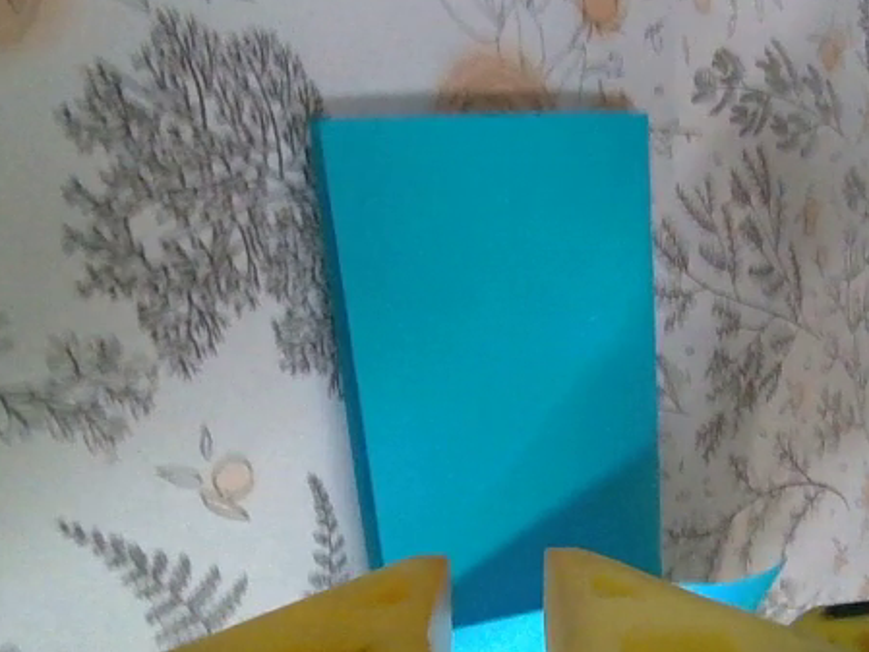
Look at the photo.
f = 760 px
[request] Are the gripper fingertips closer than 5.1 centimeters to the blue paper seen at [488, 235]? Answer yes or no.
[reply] no
